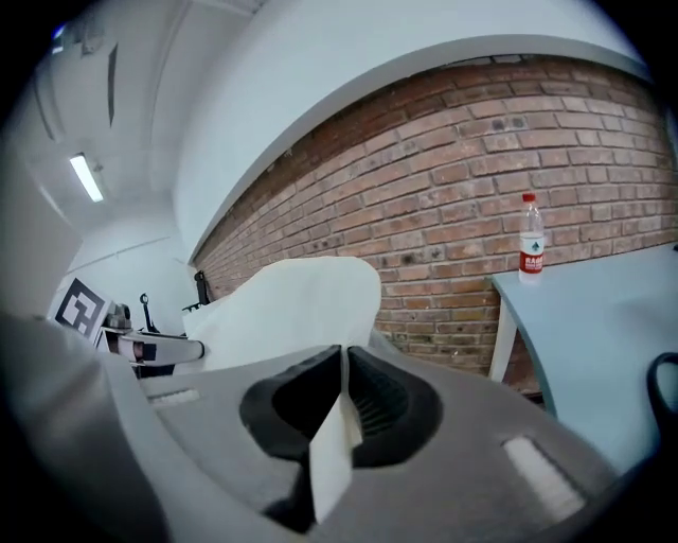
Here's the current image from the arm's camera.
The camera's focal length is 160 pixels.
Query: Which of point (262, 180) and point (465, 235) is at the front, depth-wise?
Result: point (465, 235)
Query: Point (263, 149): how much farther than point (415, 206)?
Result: 3.1 inches
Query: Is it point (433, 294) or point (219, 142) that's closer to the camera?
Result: point (433, 294)
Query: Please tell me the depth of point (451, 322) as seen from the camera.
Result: 20.2 inches
